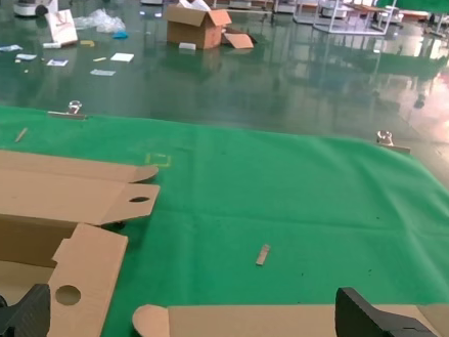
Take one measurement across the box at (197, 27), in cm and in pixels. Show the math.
Actual size ≈ 54.6 cm
Edges: (168, 25), (221, 30)
Size in the image = √((221 − 168)² + (30 − 25)²) = 53 px
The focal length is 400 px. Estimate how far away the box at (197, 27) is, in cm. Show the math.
Distance from the camera = focal length × actual size ÷ size in the image = 400 × 54.6 ÷ 53 = 412.1 cm
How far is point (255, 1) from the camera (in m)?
5.47
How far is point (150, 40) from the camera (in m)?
4.25
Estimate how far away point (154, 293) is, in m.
0.39
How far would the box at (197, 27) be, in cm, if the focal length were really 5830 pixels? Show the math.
Distance from the camera = focal length × actual size ÷ size in the image = 5830 × 54.6 ÷ 53 = 6006.0 cm
